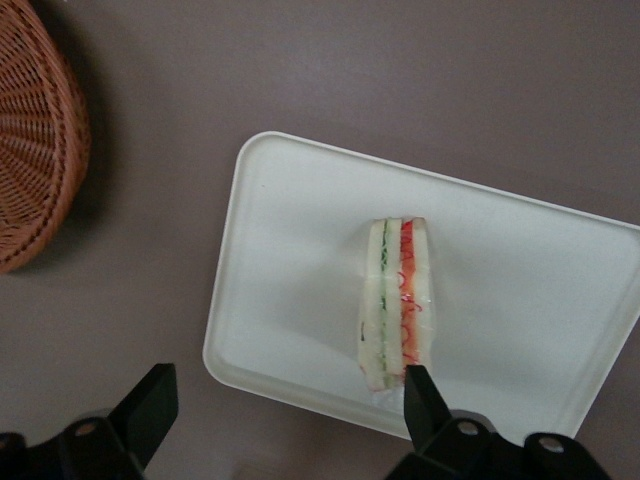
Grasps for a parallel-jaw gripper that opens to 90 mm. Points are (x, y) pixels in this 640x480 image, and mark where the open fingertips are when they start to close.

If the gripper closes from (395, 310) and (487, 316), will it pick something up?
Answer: No

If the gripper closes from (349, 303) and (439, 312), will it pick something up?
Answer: Yes

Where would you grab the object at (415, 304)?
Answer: [[348, 300], [440, 305]]

